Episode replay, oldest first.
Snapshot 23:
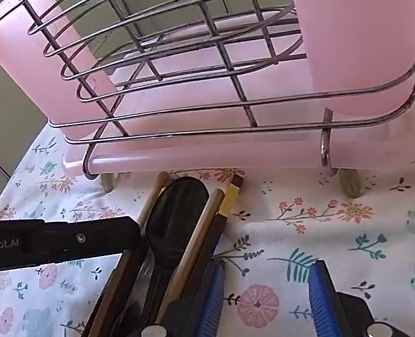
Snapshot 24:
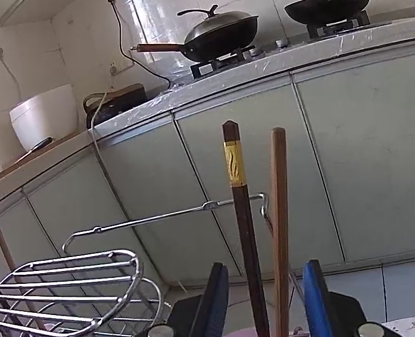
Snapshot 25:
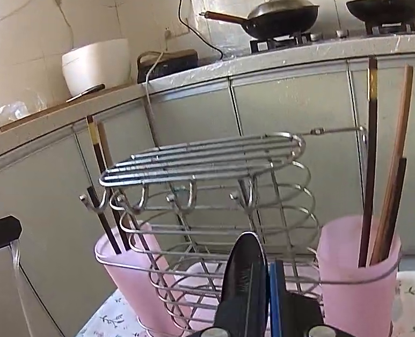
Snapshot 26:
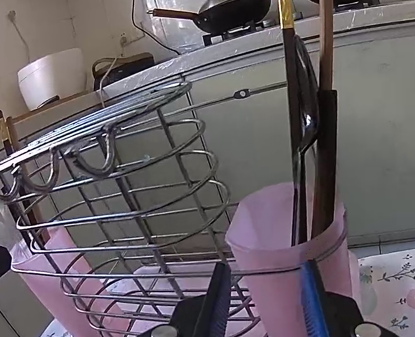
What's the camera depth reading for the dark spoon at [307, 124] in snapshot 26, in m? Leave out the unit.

0.154

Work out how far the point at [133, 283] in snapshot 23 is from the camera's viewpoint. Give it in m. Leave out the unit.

0.185

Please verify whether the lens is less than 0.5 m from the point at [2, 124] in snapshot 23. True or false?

false

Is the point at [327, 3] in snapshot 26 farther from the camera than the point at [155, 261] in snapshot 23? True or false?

false

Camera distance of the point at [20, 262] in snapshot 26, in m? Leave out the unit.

0.239

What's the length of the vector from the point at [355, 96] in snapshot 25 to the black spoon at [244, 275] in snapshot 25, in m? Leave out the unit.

0.944

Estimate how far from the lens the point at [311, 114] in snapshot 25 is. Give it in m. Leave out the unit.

1.000

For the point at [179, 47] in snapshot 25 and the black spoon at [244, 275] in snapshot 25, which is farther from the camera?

point at [179, 47] in snapshot 25

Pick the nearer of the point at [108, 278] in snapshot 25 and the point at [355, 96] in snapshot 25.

point at [355, 96] in snapshot 25

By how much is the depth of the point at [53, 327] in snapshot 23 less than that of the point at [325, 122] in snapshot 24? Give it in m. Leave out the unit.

0.688

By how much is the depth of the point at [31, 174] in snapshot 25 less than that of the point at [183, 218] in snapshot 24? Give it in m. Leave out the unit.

0.345

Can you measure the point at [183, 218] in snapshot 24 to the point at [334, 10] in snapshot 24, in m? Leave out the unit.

0.891

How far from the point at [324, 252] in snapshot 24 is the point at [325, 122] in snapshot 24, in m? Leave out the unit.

0.462

